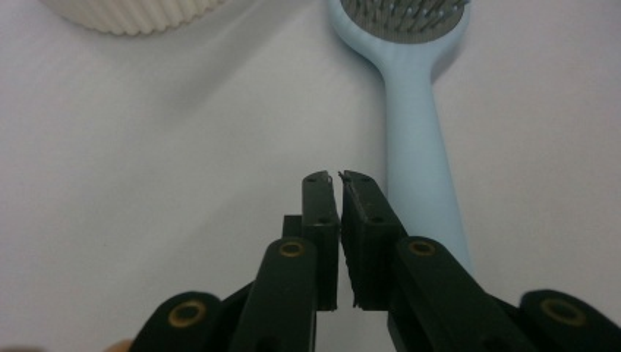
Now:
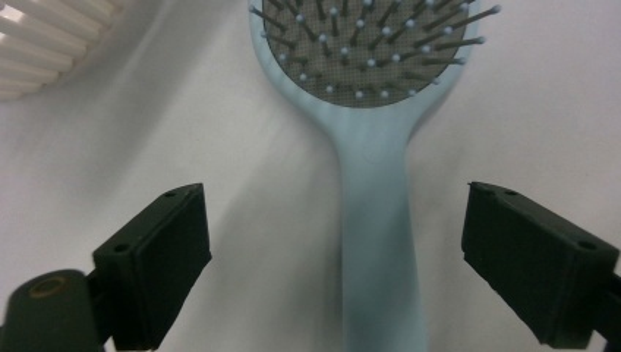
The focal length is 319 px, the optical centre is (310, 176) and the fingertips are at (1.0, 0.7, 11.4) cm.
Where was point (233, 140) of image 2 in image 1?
[300, 77]
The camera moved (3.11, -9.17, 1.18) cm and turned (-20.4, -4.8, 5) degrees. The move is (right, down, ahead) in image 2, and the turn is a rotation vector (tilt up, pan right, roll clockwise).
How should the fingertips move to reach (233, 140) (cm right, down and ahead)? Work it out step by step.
In image 1: (300, 77)
Lens distortion: small
With the camera's turn undone = (300, 77) rotated by (20.4, 4.8, -5) degrees = (312, -69)
Parallax in y = -69 − 140 = -209 px
Pixels from centre = -69 − 176 = -245 px
Depth = (focal length × move down − pixels from centre × move ahead) ÷ parallax = (319 × (-9.17) − (-245) × 1.18) ÷ (-209) = (-2925.23 − (-289.1)) ÷ (-209) = -2636.13 ÷ (-209) = 12.6 cm
Right of the camera = (x − centre x) × depth ÷ focal length = (233 − 310) × 12.6 ÷ 319 = -3.0 cm
Down from the camera = (y − centre y) × depth ÷ focal length = (140 − 176) × 12.6 ÷ 319 = -1.4 cm
Offset = (right, down, depth) − fingertips = (-3.0, -1.4, 12.6) − (1.0, 0.7, 11.4) = (-4.0, -2.1, 1.2) cm
Between the fingers? no
